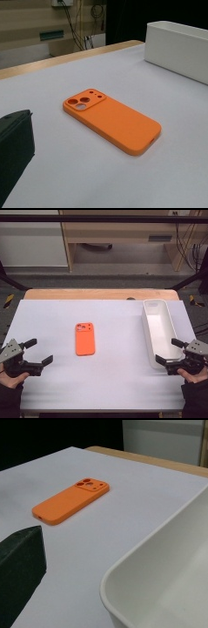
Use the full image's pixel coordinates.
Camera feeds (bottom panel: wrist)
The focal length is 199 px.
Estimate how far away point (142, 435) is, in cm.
164.5
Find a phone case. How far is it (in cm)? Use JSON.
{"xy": [70, 501], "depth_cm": 37.0}
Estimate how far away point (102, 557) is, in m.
0.263
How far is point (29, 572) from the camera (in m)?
0.080
